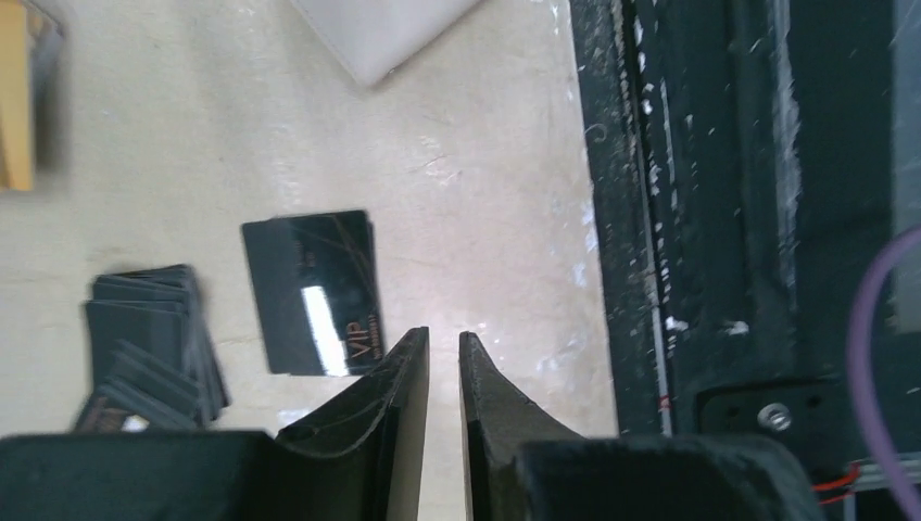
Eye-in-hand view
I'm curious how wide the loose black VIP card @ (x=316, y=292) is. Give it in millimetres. 66 millimetres.
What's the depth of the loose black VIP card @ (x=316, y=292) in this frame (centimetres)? 24.9 centimetres.
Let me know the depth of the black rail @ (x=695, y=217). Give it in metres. 0.231 metres.
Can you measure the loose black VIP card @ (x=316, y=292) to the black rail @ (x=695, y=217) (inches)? 7.8 inches.
